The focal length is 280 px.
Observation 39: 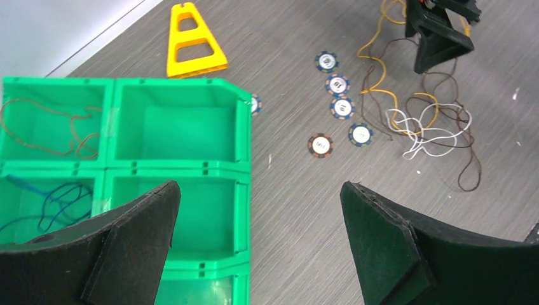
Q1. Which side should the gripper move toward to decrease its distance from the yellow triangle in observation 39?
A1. left

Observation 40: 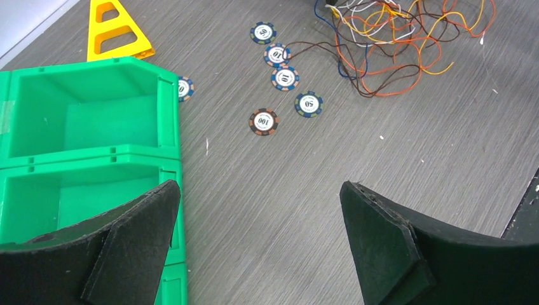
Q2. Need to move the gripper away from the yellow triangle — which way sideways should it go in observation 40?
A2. right

